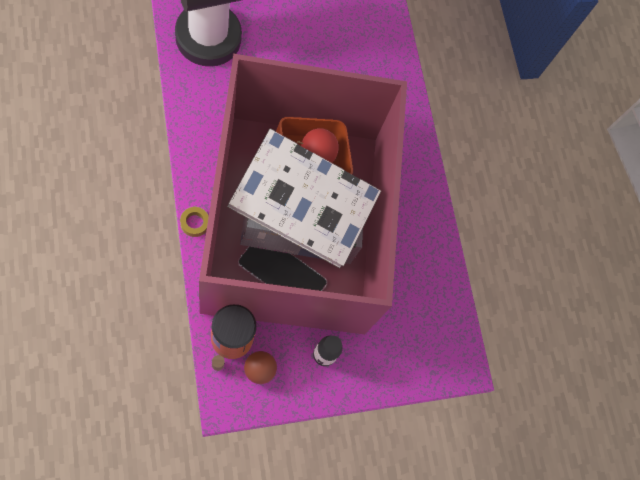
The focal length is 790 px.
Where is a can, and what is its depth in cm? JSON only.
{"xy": [233, 331], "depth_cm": 129.4}
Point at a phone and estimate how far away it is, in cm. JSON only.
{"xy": [280, 269], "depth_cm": 144.1}
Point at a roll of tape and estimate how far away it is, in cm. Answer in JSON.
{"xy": [190, 213], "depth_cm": 144.6}
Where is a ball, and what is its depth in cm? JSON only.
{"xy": [260, 367], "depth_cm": 133.5}
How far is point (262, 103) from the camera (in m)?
1.465
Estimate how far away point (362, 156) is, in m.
1.545
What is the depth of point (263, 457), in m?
2.085
